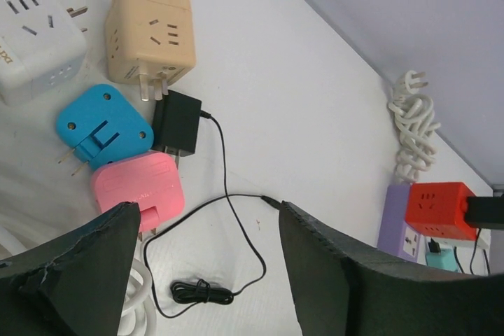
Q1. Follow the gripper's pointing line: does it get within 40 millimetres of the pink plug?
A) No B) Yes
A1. A)

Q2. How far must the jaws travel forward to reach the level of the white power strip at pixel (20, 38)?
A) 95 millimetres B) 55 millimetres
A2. A)

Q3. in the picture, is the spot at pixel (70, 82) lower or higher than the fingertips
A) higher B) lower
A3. A)

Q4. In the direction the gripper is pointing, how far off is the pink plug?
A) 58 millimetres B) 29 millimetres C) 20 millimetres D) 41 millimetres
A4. A)

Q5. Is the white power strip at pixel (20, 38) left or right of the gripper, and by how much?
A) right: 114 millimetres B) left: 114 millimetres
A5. B)

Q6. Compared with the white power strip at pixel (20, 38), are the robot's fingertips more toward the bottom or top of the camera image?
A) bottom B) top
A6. A)

